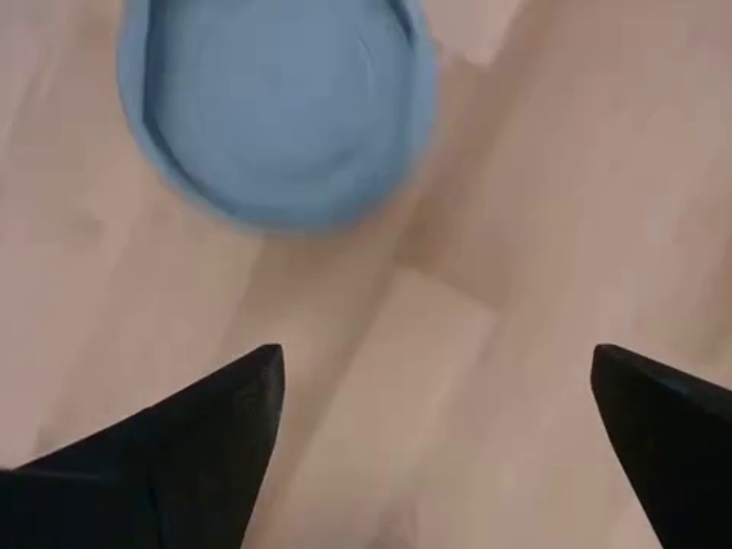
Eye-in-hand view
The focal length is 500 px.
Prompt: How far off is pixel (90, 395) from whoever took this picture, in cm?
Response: Approx. 19.8 cm

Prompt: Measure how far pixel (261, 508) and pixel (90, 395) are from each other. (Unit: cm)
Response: Approx. 8.1 cm

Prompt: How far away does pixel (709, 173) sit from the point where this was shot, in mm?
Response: Approx. 183 mm

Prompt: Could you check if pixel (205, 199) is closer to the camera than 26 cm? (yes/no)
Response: Yes

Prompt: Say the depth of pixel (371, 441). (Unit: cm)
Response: Approx. 20.0 cm

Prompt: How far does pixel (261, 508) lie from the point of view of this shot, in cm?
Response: Approx. 20.5 cm

